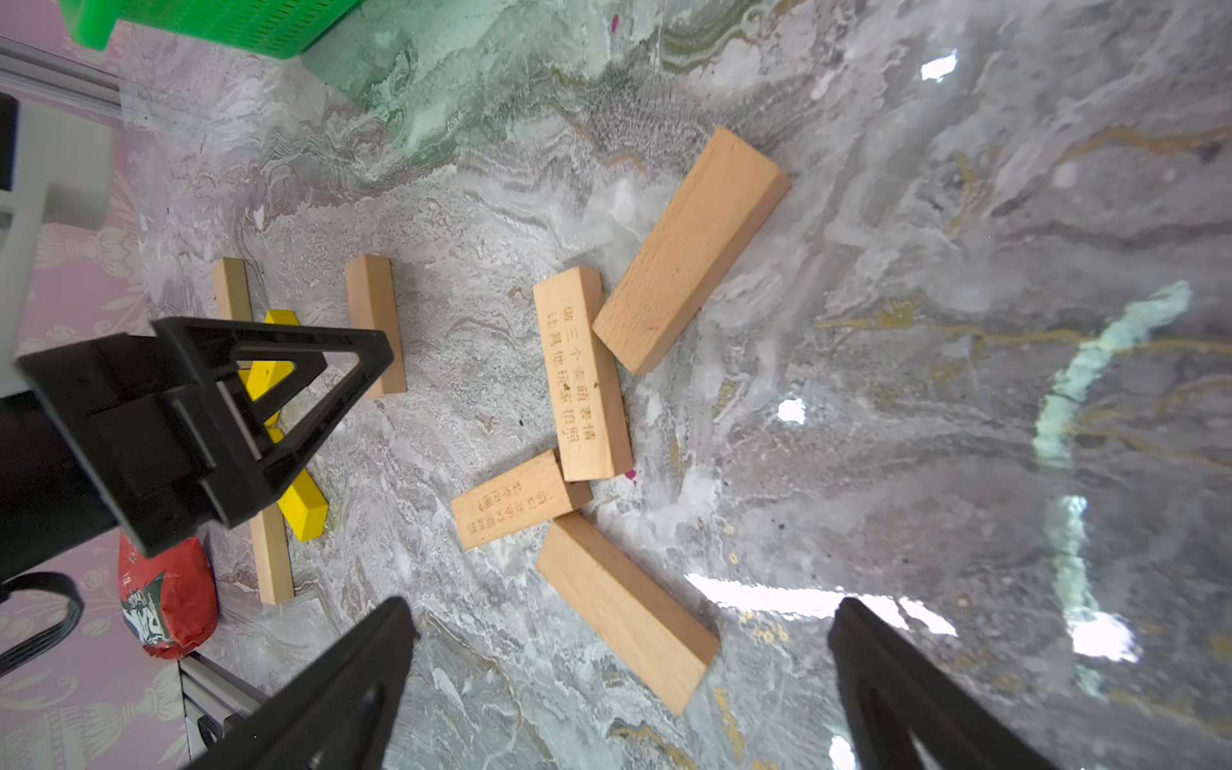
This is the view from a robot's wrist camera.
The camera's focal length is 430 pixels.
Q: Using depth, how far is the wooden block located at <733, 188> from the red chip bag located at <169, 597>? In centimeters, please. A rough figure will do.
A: Approximately 63 cm.
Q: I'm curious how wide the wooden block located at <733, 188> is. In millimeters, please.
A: Something like 27 mm.
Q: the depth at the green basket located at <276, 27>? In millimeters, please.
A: About 251 mm from the camera.
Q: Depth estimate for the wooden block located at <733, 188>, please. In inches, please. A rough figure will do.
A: Depth: 5 in.
